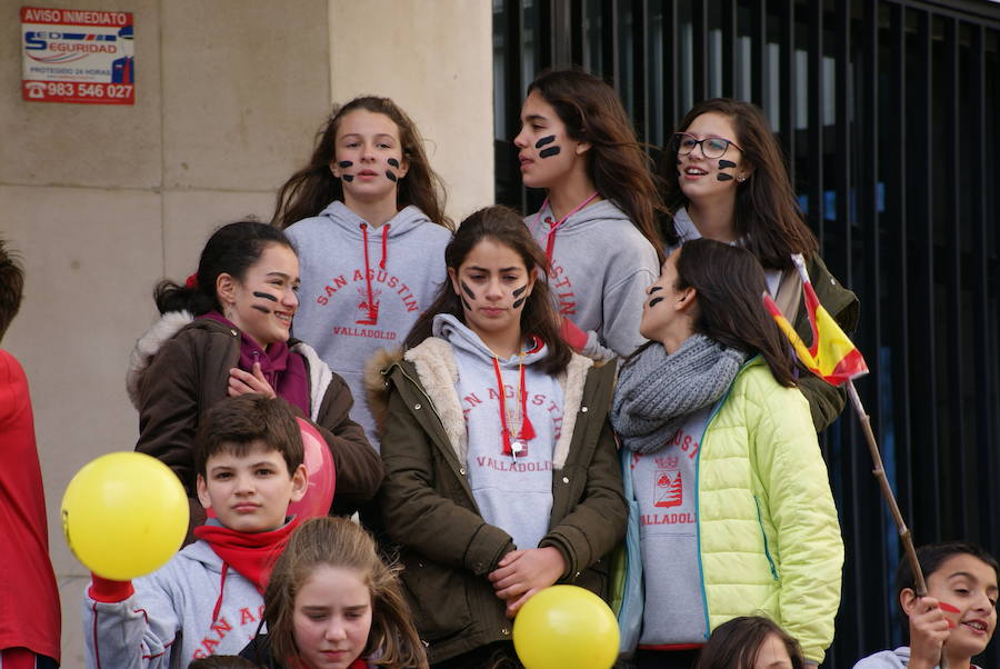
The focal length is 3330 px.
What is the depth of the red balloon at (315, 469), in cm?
810.9
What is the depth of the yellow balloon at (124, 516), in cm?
640.6
